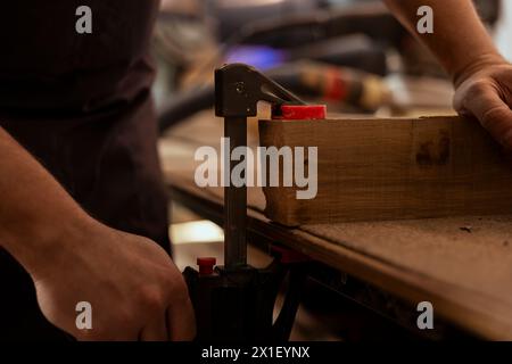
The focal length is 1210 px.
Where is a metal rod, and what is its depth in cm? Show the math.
Location: (234, 199)
Edge pixels: (234, 117), (234, 267)
Apparent span = 267 - 117 = 150 px
Actual span: about 11.5 cm
Distance from the camera = focal length * actual span / apparent span = 1210 * 11.5 / 150 = 92.8 cm
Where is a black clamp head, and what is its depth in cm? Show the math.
Location: (247, 91)
Edge pixels: (215, 88), (304, 102)
Apparent span = sqrt((304 - 215)^2 + (102 - 88)^2) = 90 px
Actual span: about 6.8 cm
Distance from the camera = focal length * actual span / apparent span = 1210 * 6.8 / 90 = 91.4 cm
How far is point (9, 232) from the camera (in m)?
0.853
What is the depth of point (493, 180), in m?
0.948
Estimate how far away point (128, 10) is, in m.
1.116
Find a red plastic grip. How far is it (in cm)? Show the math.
Location: (303, 112)
Edge pixels: (281, 113), (325, 112)
Apparent span = sqrt((325 - 281)^2 + (113 - 112)^2) = 44 px
Actual span: about 3.3 cm
Distance from the camera = focal length * actual span / apparent span = 1210 * 3.3 / 44 = 90.8 cm
